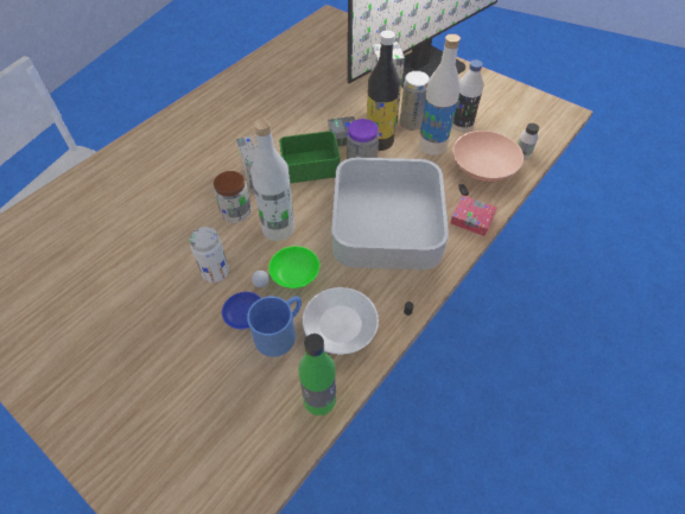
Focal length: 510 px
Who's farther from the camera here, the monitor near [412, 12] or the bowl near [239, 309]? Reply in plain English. It would be the monitor.
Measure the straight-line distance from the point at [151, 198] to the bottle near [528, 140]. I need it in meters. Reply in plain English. Close to 0.94 m.
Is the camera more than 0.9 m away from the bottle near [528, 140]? yes
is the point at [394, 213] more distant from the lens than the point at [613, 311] no
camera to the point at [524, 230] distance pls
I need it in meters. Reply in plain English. The depth is 2.33 m.
